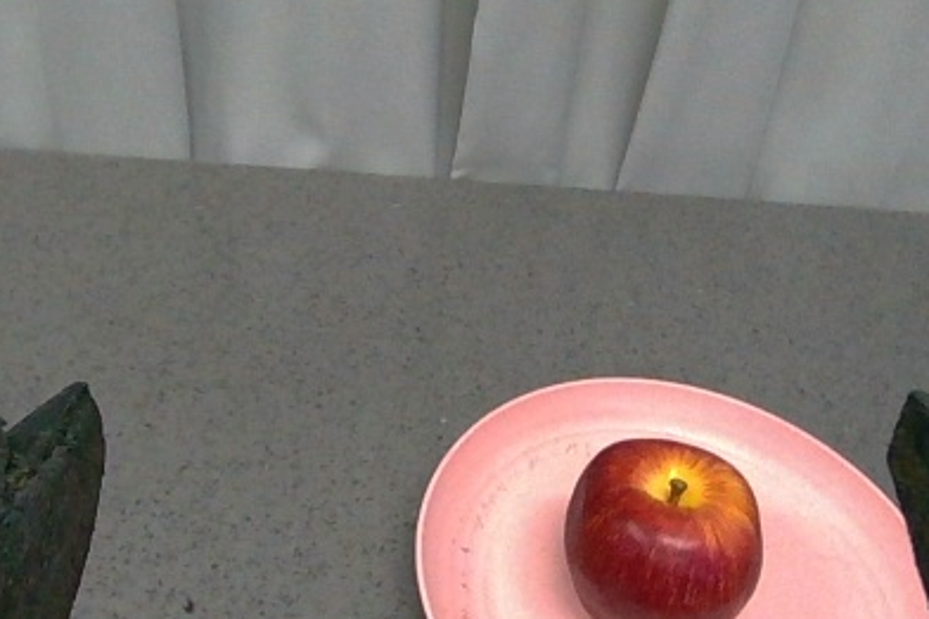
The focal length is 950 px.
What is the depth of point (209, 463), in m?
0.47
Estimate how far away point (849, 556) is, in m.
0.43
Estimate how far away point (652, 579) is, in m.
0.35
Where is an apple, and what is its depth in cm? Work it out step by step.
Pixel: (664, 518)
Edges: (565, 544), (761, 544)
Span in pixels = 761 - 565 = 196 px
Actual span: about 7.5 cm
Distance = focal length * actual span / span in pixels = 950 * 7.5 / 196 = 36.4 cm
